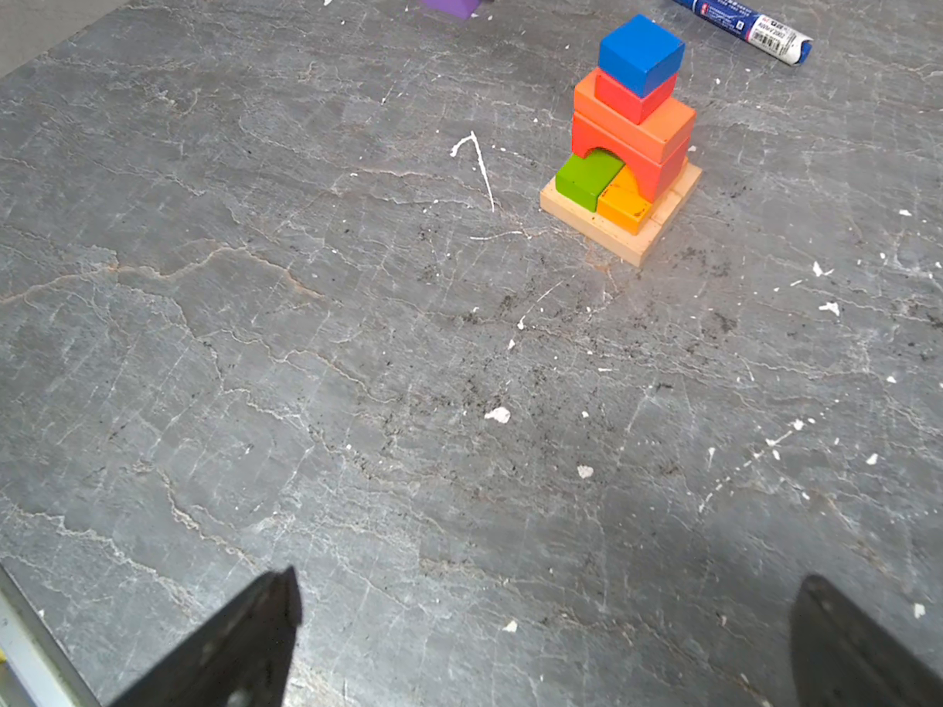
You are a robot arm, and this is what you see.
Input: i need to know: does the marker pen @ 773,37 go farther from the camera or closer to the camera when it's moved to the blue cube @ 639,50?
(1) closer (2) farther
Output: 1
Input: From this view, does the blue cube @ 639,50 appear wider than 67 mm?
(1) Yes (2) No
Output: 2
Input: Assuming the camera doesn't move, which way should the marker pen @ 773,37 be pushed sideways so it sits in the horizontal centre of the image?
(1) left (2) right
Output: 1
